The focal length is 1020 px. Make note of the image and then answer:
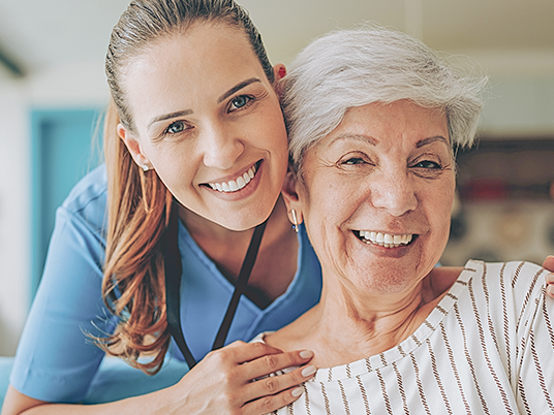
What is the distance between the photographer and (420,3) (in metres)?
1.62

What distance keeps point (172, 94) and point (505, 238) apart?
5.70m

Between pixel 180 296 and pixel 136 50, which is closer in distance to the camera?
pixel 136 50

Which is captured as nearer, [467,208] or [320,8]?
[320,8]

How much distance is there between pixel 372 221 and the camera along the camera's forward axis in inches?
43.7

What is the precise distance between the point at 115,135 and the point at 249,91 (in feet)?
0.77

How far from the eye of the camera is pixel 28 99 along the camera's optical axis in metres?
6.34

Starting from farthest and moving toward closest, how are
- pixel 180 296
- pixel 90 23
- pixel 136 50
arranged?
pixel 90 23
pixel 180 296
pixel 136 50

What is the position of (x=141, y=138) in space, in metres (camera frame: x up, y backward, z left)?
(0.08, -1.12, 0.15)

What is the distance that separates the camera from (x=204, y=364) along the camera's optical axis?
3.87ft

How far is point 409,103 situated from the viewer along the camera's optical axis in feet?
3.65

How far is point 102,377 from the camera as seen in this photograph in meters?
1.35

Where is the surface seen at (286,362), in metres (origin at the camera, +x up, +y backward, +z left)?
(-0.18, -1.19, -0.01)

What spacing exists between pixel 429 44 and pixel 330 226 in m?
0.24

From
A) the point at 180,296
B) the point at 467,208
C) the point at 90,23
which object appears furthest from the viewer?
the point at 467,208

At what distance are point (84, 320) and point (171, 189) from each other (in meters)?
0.25

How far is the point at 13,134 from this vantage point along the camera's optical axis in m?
6.49

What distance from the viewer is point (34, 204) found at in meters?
6.50

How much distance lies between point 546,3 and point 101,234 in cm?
404

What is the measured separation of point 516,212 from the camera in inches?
258

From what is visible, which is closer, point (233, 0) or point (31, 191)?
point (233, 0)

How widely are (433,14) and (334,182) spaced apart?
659mm

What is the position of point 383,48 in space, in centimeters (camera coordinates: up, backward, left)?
(17, -113, -11)
